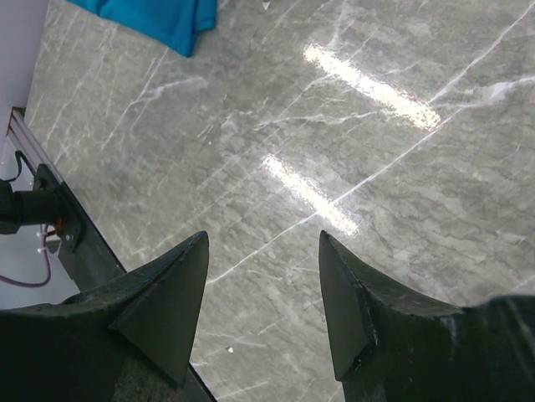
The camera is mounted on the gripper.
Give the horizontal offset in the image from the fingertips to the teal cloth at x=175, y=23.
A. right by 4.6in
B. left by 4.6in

B

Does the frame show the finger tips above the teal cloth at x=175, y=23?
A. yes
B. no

B

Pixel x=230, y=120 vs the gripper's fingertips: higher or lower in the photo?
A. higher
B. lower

A

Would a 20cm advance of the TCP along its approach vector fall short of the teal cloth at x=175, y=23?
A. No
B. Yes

B

